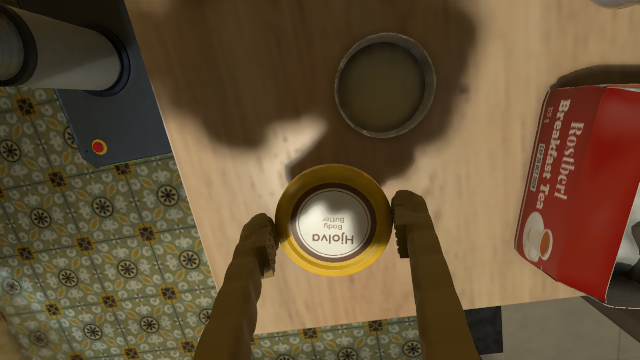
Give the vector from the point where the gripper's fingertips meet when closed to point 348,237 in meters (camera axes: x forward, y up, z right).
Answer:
(-0.002, -0.009, 0.009)

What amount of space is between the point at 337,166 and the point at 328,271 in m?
0.066

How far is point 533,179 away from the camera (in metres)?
0.228

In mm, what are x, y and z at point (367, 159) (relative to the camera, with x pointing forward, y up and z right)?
(242, 17, 41)

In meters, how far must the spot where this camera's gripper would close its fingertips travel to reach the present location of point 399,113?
0.091

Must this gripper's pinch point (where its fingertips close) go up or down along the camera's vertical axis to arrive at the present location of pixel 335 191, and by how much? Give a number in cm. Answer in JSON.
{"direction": "up", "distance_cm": 1.9}

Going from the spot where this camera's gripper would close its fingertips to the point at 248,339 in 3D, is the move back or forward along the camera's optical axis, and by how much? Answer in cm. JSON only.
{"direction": "back", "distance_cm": 7.9}

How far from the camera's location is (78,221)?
4.031 feet

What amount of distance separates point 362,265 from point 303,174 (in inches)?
2.61

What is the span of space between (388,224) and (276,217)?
6.6 cm

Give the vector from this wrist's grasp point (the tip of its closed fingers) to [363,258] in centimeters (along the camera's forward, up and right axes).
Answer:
(0.1, -2.2, 1.8)

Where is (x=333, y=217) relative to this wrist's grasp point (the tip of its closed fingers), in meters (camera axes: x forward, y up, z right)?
(-0.004, 0.003, 0.000)

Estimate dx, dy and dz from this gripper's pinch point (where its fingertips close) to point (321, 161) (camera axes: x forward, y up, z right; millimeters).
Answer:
(73, 41, -7)

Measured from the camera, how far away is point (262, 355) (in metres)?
1.352

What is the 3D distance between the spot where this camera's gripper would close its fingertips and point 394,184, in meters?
0.096

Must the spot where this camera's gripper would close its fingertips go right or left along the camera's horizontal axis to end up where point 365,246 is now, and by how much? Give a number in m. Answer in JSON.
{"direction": "right", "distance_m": 0.019}

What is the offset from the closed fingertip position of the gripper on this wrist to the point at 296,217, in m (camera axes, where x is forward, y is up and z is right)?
(-0.003, 0.003, -0.022)

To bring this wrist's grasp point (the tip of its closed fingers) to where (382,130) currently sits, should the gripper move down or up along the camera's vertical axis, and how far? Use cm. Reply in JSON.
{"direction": "up", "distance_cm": 6.1}

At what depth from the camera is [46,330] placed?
139.2cm

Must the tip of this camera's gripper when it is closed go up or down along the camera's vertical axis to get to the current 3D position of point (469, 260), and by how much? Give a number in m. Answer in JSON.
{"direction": "down", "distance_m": 0.048}
